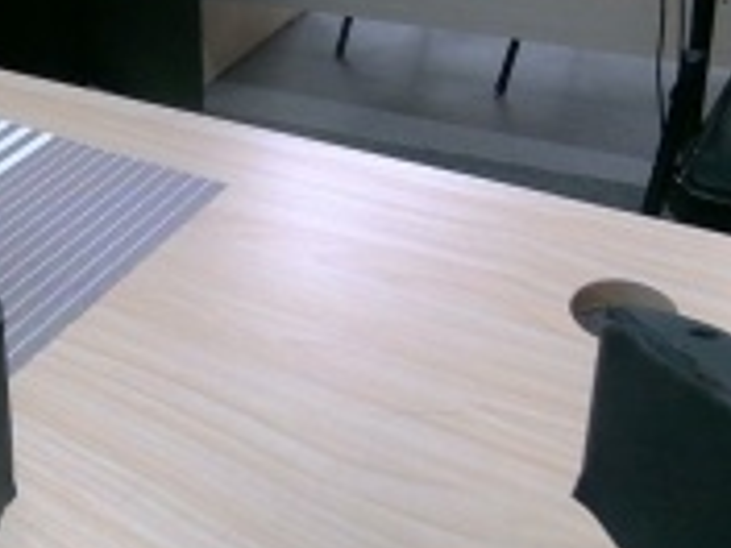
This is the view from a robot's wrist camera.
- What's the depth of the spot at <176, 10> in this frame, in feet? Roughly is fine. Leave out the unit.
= 5
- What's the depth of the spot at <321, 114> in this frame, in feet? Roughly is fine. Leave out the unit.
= 7
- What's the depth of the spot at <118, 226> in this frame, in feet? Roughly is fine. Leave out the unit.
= 2
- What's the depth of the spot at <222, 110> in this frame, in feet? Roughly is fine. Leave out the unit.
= 7
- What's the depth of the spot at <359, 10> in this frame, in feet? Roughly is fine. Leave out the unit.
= 6
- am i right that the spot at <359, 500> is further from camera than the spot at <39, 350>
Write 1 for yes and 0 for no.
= 0
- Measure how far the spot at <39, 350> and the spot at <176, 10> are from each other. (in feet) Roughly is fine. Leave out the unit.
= 4
